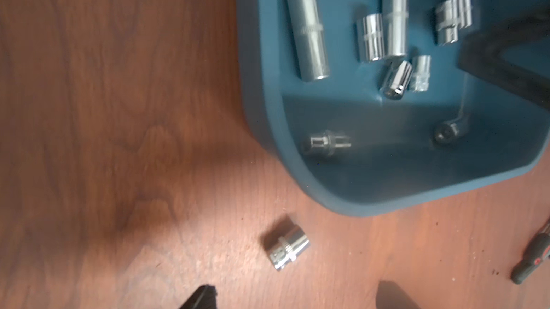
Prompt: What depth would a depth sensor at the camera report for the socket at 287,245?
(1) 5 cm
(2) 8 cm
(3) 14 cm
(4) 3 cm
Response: (3) 14 cm

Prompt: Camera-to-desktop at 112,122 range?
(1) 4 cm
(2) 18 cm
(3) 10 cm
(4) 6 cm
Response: (3) 10 cm

